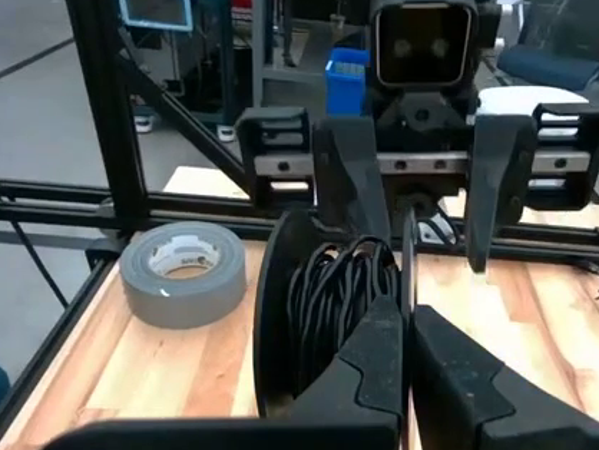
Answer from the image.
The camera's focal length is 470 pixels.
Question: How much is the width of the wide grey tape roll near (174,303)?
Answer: 125 millimetres

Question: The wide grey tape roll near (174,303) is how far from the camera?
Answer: 477 millimetres

